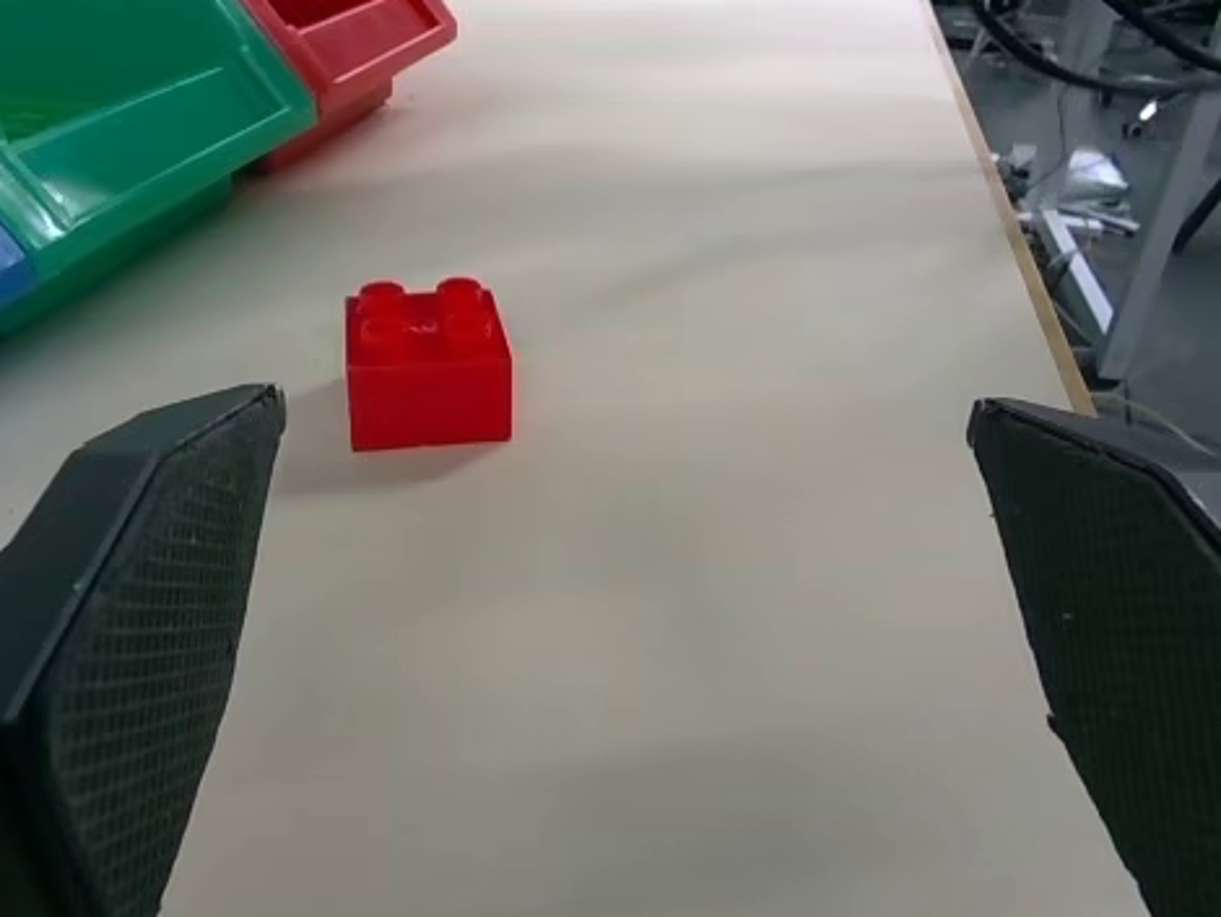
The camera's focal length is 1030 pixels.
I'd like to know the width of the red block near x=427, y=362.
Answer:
roughly 0.032 meters
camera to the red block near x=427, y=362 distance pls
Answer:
roughly 0.197 meters
